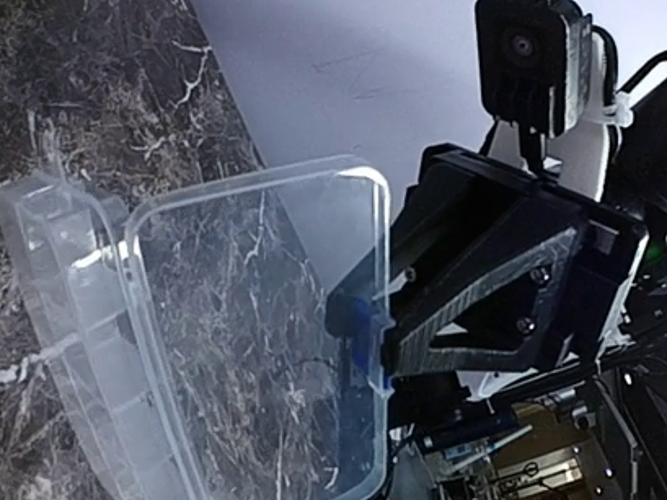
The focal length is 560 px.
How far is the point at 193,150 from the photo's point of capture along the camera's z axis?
47.3 cm

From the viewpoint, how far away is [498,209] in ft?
0.66

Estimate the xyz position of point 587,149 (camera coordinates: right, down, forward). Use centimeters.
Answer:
(9.5, -3.9, 19.4)

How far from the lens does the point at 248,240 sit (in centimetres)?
13.0

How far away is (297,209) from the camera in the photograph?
0.439 ft

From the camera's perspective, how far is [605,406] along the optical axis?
958 millimetres

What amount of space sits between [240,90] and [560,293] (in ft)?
1.97

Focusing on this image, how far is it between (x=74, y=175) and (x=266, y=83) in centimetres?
45.1

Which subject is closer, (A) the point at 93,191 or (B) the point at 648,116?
(B) the point at 648,116

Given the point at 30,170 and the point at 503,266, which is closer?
the point at 503,266

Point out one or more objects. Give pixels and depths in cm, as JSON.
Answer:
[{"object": "lid", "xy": [260, 342], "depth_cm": 14.0}]

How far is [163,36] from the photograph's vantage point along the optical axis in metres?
0.48

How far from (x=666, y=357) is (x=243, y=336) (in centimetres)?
104.0

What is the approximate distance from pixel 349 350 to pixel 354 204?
44mm

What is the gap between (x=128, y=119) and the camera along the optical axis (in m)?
0.37

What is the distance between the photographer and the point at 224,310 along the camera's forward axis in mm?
130

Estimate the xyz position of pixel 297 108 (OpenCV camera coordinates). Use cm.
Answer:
(-4.9, -18.6, 72.1)

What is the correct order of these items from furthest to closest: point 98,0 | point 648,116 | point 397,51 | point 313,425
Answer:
point 397,51 → point 98,0 → point 648,116 → point 313,425
